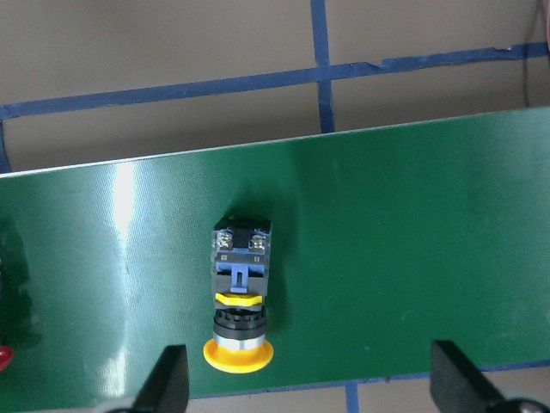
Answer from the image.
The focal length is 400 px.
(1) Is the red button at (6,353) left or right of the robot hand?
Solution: Left.
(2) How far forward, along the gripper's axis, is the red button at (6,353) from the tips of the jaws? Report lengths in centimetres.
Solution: Close to 7.3 centimetres.
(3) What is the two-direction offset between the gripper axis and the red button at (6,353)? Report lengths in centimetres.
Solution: It's 17.4 centimetres left and 3.9 centimetres down.
